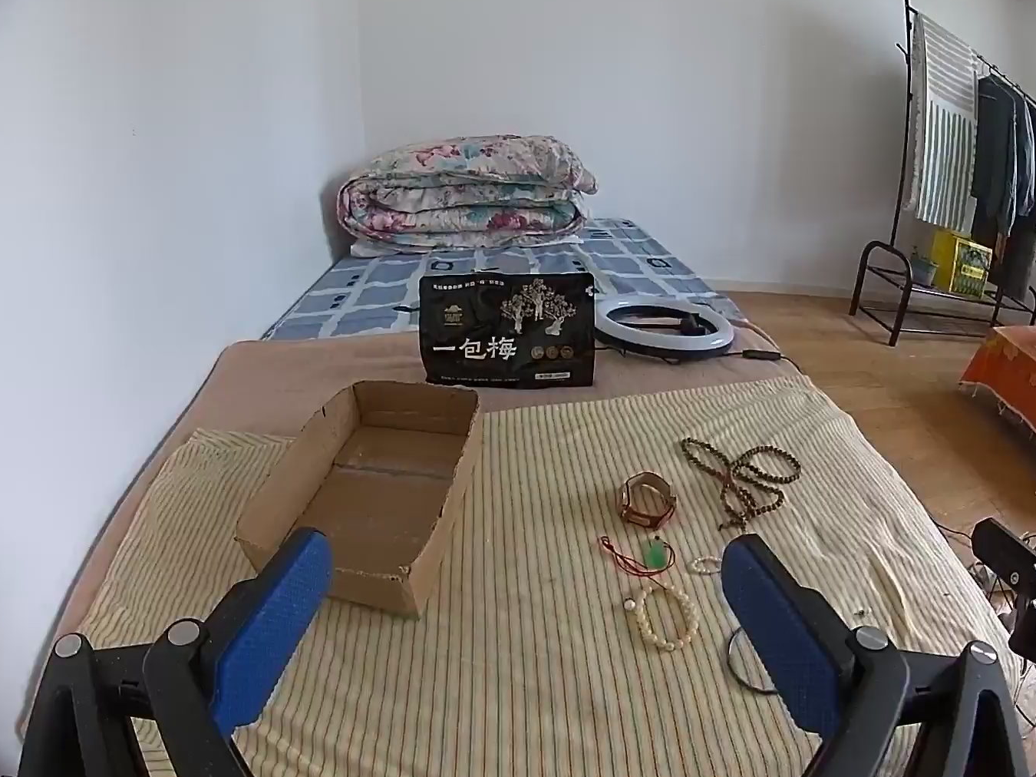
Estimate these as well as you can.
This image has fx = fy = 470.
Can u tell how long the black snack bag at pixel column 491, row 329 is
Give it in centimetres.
It's about 23.3 cm long.
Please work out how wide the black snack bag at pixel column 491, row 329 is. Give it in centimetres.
I'd estimate 15.0 cm.
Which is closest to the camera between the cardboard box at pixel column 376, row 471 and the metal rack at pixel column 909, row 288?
That's the cardboard box.
